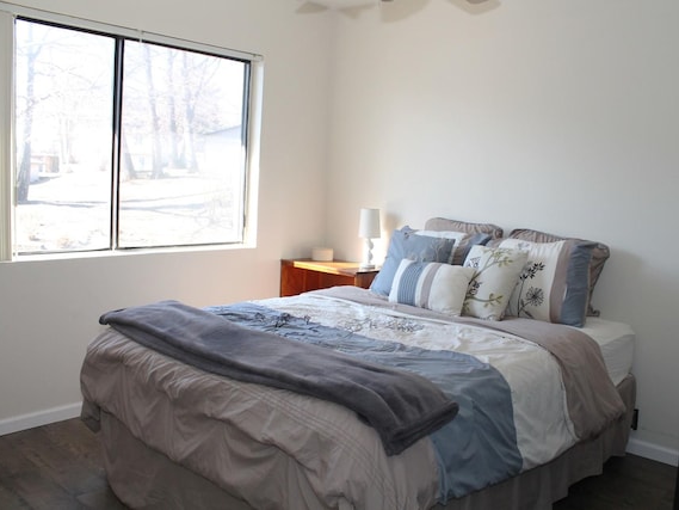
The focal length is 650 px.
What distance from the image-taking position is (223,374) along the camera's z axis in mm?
2210

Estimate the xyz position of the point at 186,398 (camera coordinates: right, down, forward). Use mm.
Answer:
(-520, 488, 2232)

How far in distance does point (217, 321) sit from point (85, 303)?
1333 millimetres

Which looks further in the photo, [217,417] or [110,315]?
[110,315]

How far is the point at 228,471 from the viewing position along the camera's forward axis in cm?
202

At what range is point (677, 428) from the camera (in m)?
3.22

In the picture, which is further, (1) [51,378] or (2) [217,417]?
(1) [51,378]

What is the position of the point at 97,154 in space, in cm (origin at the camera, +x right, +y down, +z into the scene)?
(-137, -57, 371)

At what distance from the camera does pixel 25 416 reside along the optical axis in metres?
3.43

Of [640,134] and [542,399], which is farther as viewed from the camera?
[640,134]

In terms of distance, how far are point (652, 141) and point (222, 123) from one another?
2586 mm

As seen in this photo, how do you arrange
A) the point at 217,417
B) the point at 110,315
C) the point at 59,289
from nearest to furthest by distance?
the point at 217,417 < the point at 110,315 < the point at 59,289

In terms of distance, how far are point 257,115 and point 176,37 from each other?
0.75 m

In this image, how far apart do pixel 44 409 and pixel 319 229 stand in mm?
2186

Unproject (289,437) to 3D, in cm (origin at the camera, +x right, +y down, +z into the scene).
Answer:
(-14, 52, 187)

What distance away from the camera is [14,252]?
11.3 ft

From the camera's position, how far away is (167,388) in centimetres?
231

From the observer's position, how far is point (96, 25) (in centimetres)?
351

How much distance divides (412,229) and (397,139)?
66cm

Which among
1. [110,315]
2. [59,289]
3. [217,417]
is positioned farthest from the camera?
[59,289]

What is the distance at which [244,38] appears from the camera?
4.18 meters

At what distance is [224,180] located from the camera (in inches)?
172

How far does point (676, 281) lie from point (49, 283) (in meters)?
3.19
